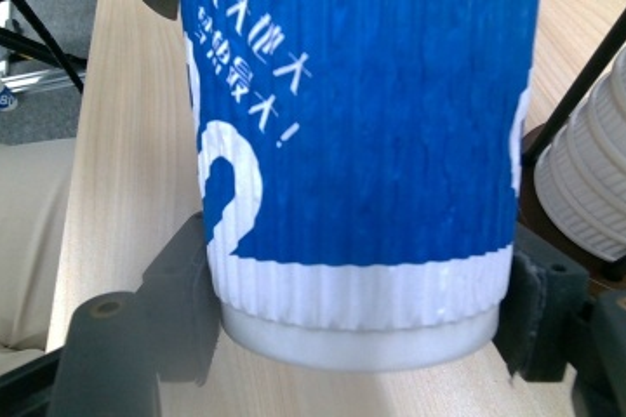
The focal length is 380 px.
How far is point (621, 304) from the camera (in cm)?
6.4
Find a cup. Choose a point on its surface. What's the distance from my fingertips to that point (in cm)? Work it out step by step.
Where the fingertips would meet: at (340, 230), depth ≈ 11.2 cm
Cup: at (360, 96), depth ≈ 5.3 cm
Forward = object depth - fingertip depth = 5.3 - 11.2 = -5.9 cm
Right of the fingertips ≈ -0.2 cm
Down from the fingertips ≈ -2.2 cm
Total distance = √(forward² + right² + down²) = √((-5.9)² + (-0.2)² + (-2.2)²) = 6.3 cm
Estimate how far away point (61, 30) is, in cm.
146.1
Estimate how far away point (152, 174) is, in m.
0.216
